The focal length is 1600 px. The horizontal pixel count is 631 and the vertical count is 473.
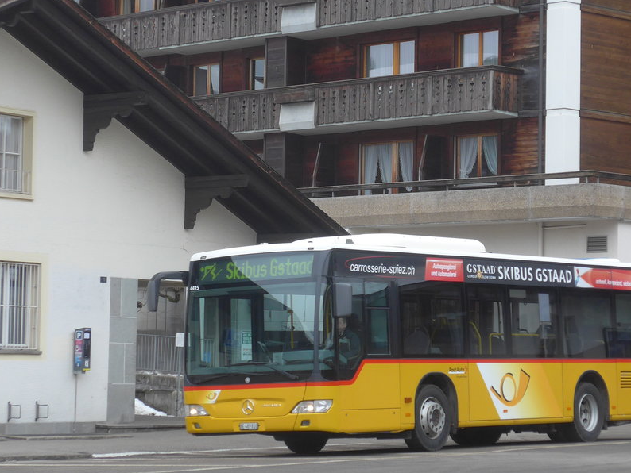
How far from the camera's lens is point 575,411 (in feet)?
80.5

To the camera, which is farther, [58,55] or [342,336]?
[58,55]

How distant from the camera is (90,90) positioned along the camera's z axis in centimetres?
2868

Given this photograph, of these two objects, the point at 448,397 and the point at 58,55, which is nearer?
the point at 448,397

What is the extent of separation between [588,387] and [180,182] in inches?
367

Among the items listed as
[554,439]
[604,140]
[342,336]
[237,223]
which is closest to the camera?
[342,336]

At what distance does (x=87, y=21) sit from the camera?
2721 cm

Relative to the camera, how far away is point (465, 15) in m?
41.5

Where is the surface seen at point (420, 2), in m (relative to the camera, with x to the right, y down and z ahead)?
(2.73, -6.08, 41.49)

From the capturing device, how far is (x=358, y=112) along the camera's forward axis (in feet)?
140

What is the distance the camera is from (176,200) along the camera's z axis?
30.3 metres

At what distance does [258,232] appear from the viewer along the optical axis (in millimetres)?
31886

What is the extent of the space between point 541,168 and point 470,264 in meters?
17.5

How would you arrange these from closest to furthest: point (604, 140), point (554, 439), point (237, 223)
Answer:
point (554, 439)
point (237, 223)
point (604, 140)

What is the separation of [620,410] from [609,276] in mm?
2139

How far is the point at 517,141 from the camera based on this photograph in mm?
40840

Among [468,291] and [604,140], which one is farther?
[604,140]

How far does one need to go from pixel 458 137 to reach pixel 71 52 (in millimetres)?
16685

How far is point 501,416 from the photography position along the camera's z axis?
2307cm

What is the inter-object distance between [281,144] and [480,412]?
75.2 ft

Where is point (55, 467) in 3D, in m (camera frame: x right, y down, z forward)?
(-3.18, 2.82, 19.66)

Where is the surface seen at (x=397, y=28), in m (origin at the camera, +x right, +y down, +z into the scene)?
(2.24, -5.66, 43.56)

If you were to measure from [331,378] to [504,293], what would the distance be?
390 centimetres
